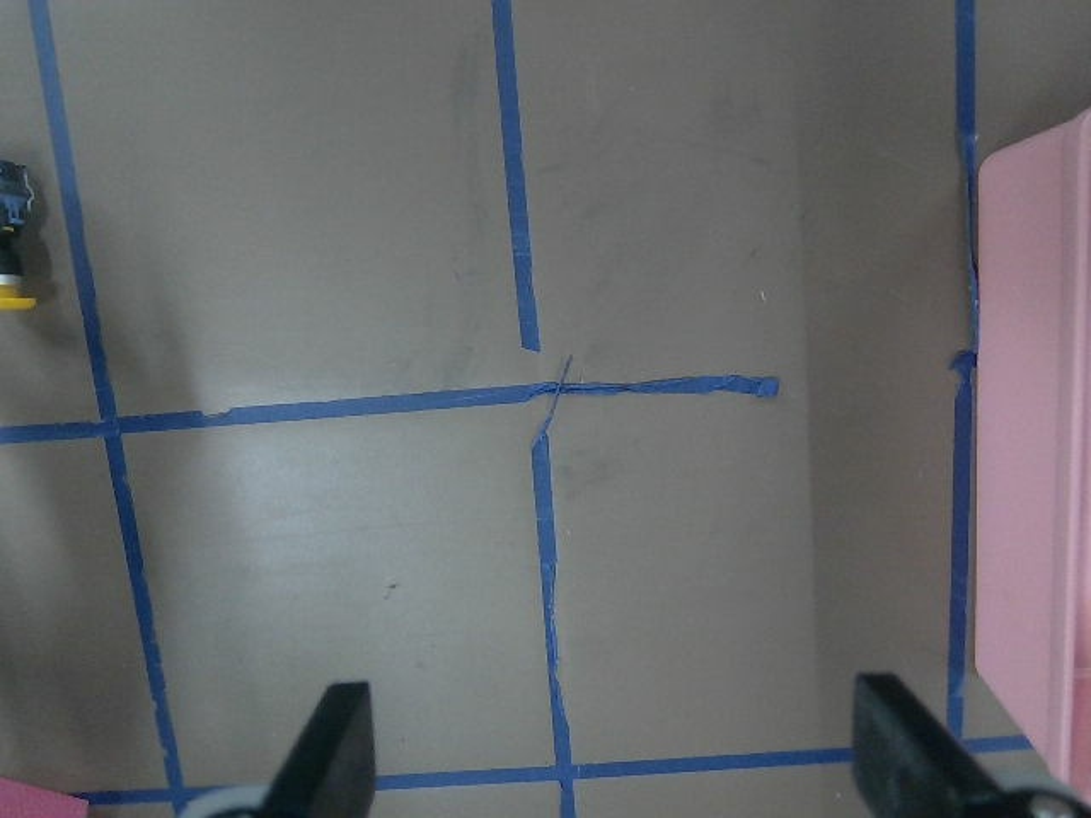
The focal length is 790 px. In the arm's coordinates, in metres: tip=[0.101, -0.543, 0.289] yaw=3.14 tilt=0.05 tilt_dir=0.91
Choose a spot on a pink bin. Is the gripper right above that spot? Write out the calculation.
Pink bin: pixel (1035, 183)
Spot straight below the gripper: (586, 444)
Offset right in the picture ≈ 0.206 m
Offset up in the picture ≈ 0.130 m
Picture right, in the arm's axes = (cos(yaw), sin(yaw)) = (cos(3.14), sin(3.14)) = (-1.000, 0.002)
Picture up, in the arm's axes = (-sin(yaw), cos(yaw)) = (-0.002, -1.000)
Move = offset right · picture right + offset up · picture up = 0.206 · (-1.000, 0.002) + 0.130 · (-0.002, -1.000) = (-0.206, -0.130) m
New position = tip + move = (0.101, -0.543) + (-0.206, -0.130) = (-0.105, -0.673) m
Length of the move = √((-0.206)² + (-0.130)²) = 0.244 m
Lined up (within 0.02 m)? 0.244 ≥ 0.02, so no
